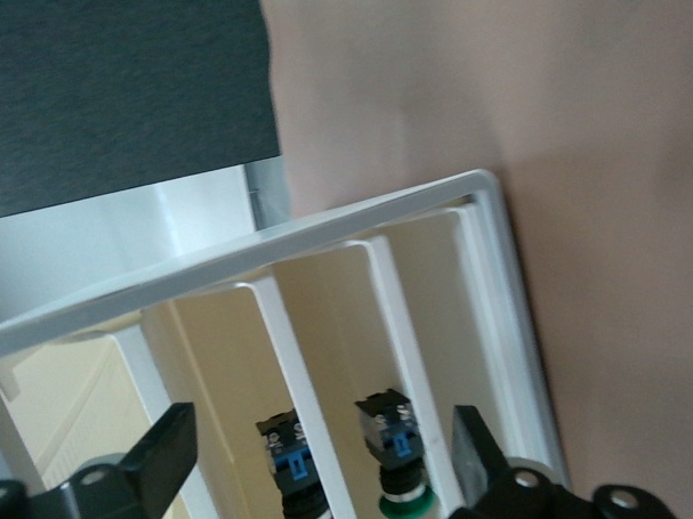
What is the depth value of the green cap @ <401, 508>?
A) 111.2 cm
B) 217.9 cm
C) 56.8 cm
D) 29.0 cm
D)
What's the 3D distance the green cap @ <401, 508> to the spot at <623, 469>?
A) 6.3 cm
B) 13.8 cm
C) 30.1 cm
B)
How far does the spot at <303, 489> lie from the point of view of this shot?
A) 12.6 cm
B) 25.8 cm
B)
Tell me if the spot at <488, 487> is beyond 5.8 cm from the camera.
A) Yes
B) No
A)
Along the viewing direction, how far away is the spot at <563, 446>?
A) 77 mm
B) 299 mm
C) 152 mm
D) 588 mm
B)
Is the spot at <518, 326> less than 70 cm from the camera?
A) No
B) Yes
B)
